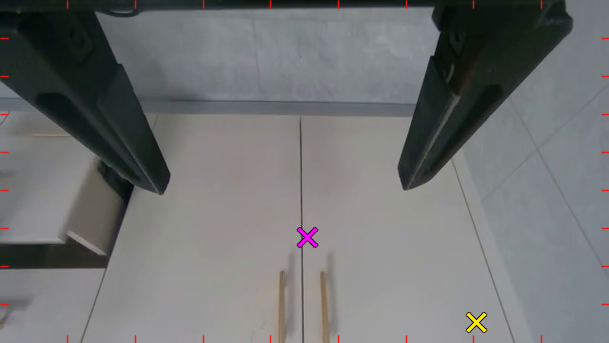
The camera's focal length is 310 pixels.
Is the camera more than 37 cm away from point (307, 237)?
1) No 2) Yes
2

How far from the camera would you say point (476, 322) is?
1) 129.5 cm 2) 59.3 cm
2

